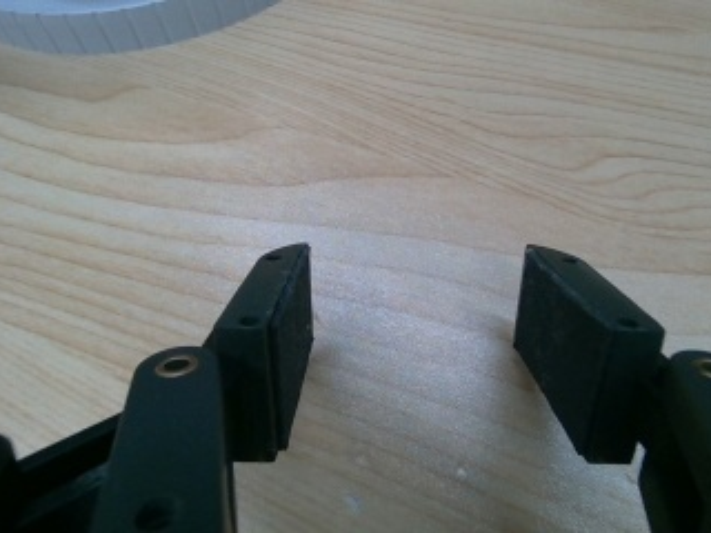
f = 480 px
Depth of the surface at x=401, y=174 from the viewer?
approx. 13.9 cm

Depth of the surface at x=338, y=225 from the viewer?
approx. 13.1 cm

Depth of the surface at x=116, y=161 from the viewer?
approx. 15.0 cm

Depth of the surface at x=74, y=365 from the viewer?
approx. 11.6 cm

